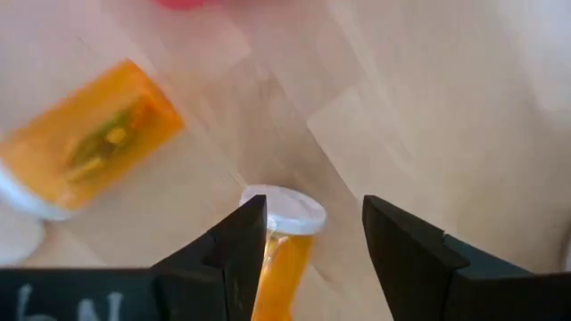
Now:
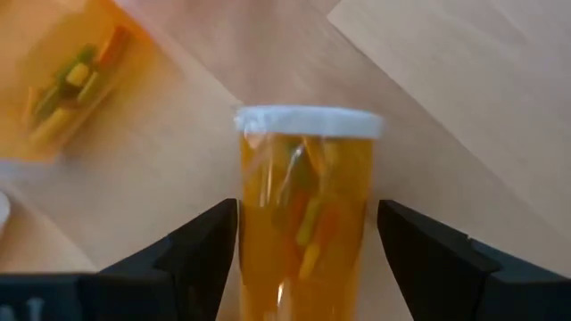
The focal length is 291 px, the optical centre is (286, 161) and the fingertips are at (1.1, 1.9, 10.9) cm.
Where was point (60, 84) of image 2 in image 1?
[99, 140]
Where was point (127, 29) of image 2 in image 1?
[159, 105]
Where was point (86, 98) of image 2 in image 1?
[118, 152]
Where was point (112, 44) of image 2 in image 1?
[144, 114]
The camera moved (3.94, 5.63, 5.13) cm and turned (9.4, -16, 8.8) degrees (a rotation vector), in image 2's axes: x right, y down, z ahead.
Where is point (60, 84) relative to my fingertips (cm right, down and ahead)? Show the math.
In image 1: (99, 140)
Lens distortion: small
Corrected for the turn = (99, 140) rotated by (-9.4, 16, -8.8) degrees = (200, 207)
Disparity in x = 200 − 60 = 140 px
Pixels from centre = 200 − 286 = -86 px
Depth = (focal length × move right − pixels from centre × move ahead) ÷ disparity = (291 × 3.94 − (-86) × 5.13) ÷ 140 = (1146.54 − (-441.18)) ÷ 140 = 1587.72 ÷ 140 = 11.3 cm
Right of the camera ≈ -8.9 cm
Down from the camera ≈ -3.1 cm
From the fingertips = (right, down, depth) − fingertips = (-8.9, -3.1, 11.3) − (1.1, 1.9, 10.9) = (-10.0, -5.0, 0.4) cm
Between the fingers? no
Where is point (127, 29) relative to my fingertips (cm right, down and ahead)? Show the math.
In image 1: (159, 105)
Lens distortion: small
Corrected for the turn = (159, 105) rotated by (-9.4, 16, -8.8) degrees = (245, 168)
Disparity in y = 168 − 29 = 139 px
Pixels from centre = 168 − 161 = 7 px
Depth = (focal length × move down − pixels from centre × move ahead) ÷ disparity = (291 × 5.63 − 7 × 5.13) ÷ 139 = (1638.33 − 35.91) ÷ 139 = 1602.42 ÷ 139 = 11.5 cm
Right of the camera = (x − centre x) × depth ÷ focal length = (127 − 286) × 11.5 ÷ 291 = -6.3 cm
Down from the camera = (y − centre y) × depth ÷ focal length = (29 − 161) × 11.5 ÷ 291 = -5.2 cm
From the fingertips = (right, down, depth) − fingertips = (-6.3, -5.2, 11.5) − (1.1, 1.9, 10.9) = (-7.4, -7.1, 0.6) cm
Between the fingers? no
